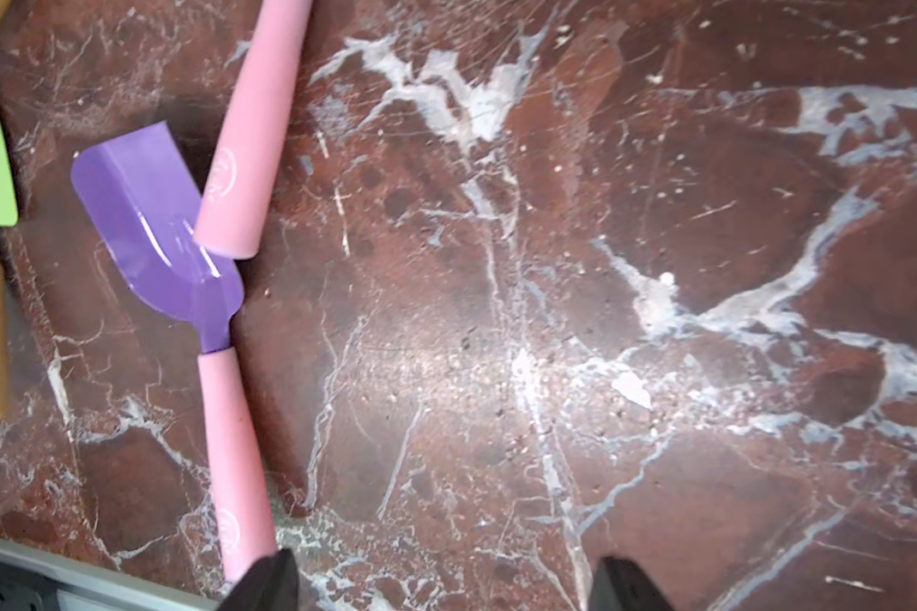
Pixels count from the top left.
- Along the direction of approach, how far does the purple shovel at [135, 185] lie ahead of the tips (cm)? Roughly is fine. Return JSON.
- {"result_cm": 18}
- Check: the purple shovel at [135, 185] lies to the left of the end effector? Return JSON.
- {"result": true}
